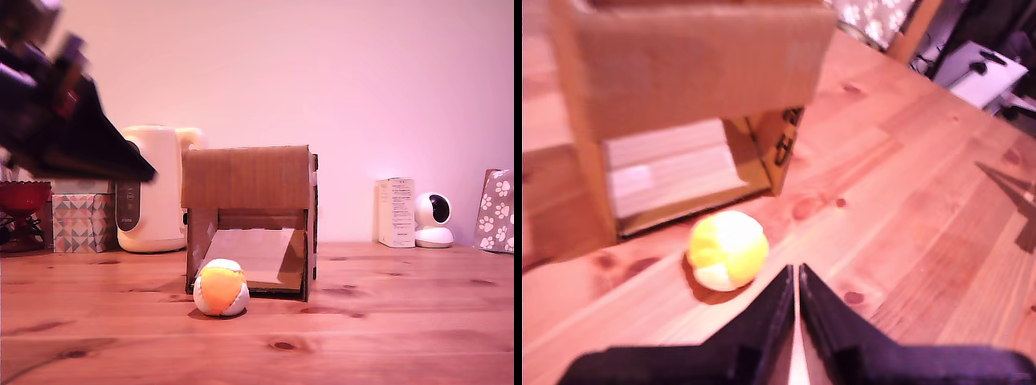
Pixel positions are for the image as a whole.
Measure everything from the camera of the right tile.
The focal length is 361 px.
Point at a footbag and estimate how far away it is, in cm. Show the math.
Location: (728, 249)
Opposite edges: (691, 265), (765, 235)
Size in pixels = √((765 − 691)² + (265 − 235)²) = 80 px
Actual size ≈ 5.5 cm
Depth = focal length × actual size ÷ size in pixels = 361 × 5.5 ÷ 80 = 24.8 cm
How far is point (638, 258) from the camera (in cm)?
27.5
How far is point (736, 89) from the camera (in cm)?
22.4
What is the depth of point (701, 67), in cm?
20.0
